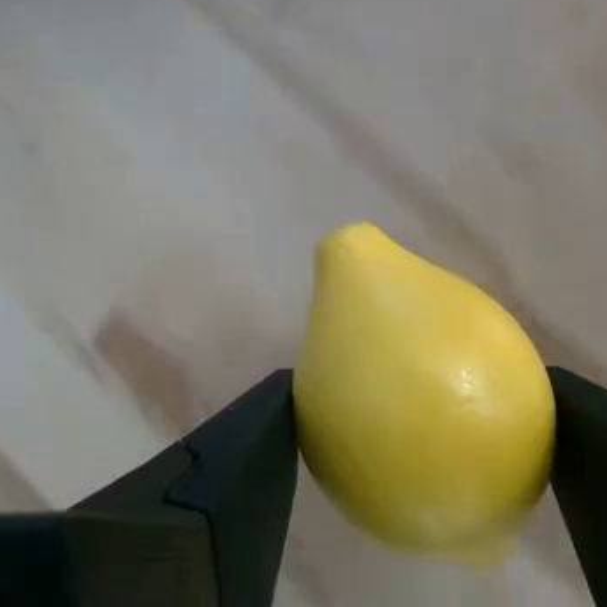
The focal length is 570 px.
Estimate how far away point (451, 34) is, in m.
0.121
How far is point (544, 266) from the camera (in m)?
0.123
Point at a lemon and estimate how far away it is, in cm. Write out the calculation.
Position in the image: (419, 414)
Endpoints: (400, 549), (449, 271)
Apparent size = √((449 − 400)² + (549 − 271)²) = 282 px
Real size ≈ 4.5 cm
Distance = focal length × real size ÷ apparent size = 570 × 4.5 ÷ 282 = 9.1 cm
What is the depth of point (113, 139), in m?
0.139
